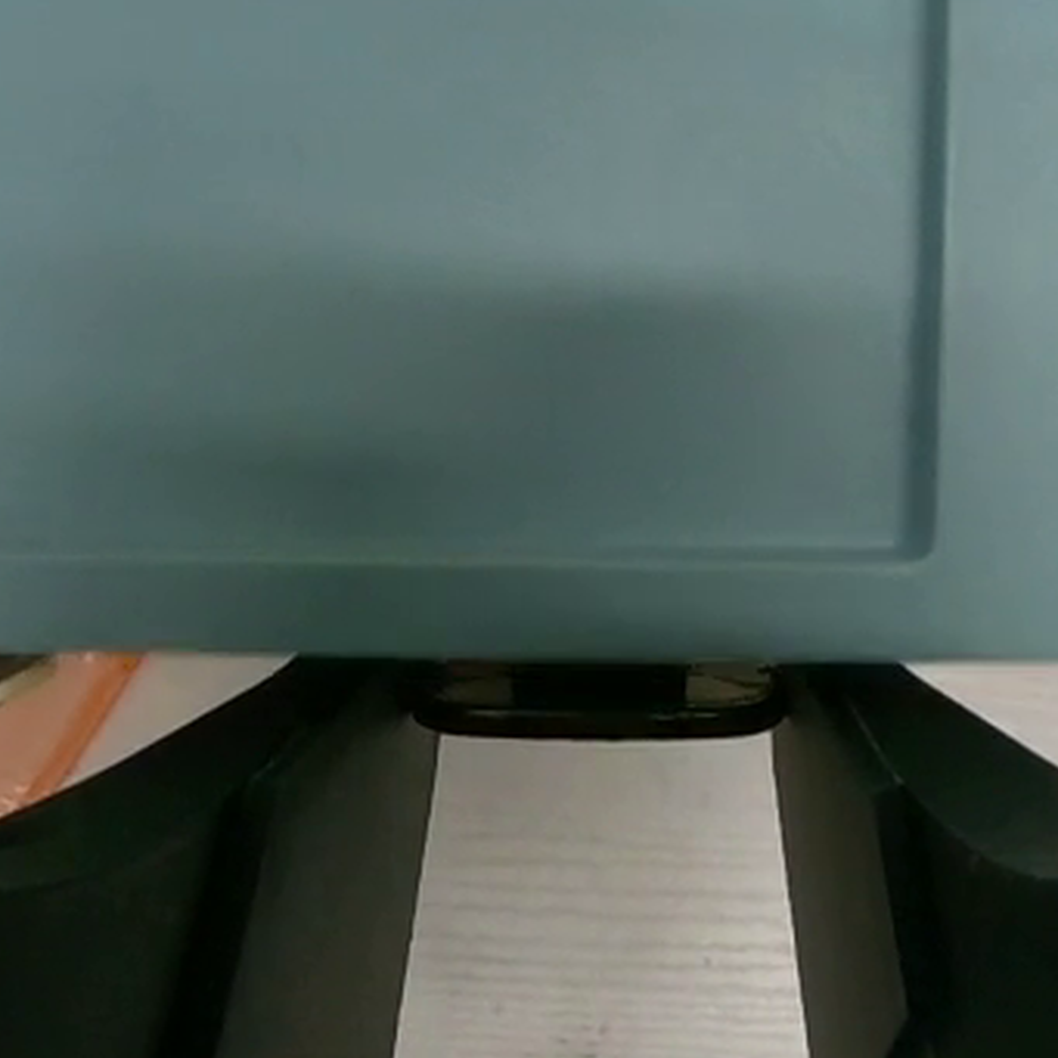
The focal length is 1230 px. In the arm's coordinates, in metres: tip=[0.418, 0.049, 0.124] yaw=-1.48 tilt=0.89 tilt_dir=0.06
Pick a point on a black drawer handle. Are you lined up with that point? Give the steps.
Black drawer handle: pixel (600, 702)
Going straight down, the gripper lands at: (608, 595)
Gap right in the image ≈ -0.002 m
Gap up in the image ≈ -0.007 m
Image right, in the arm's axes = (cos(yaw), sin(yaw)) = (cos(-1.48), sin(-1.48)) = (0.091, -0.996)
Image up, in the arm's axes = (-sin(yaw), cos(yaw)) = (0.996, 0.091)
Move = gap right × image right + gap up × image up = -0.002 × (0.091, -0.996) + (-0.007) × (0.996, 0.091) = (-0.007, 0.001) m
New position = tip + move = (0.418, 0.049) + (-0.007, 0.001) = (0.411, 0.050) m
Length of the move = √((-0.007)² + 0.001²) = 0.007 m
Lined up (within 0.02 m)? 0.007 < 0.02, so yes
